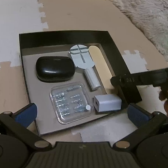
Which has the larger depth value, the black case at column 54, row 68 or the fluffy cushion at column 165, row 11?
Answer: The fluffy cushion
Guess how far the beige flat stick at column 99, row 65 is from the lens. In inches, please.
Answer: 12.7 inches
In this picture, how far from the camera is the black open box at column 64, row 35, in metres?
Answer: 0.275 metres
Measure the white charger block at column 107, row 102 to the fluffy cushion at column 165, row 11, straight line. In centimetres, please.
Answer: 40.6 centimetres
